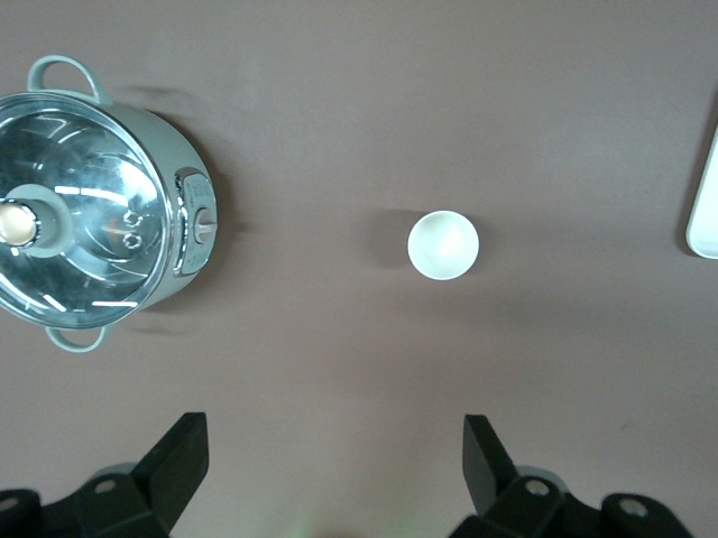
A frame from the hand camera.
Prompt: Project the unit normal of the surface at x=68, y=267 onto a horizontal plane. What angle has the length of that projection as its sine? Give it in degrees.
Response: 56

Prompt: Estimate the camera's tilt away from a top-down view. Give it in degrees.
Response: 13

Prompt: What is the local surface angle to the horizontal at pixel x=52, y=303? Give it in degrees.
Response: 52

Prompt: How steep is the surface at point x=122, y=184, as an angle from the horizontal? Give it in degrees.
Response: 5

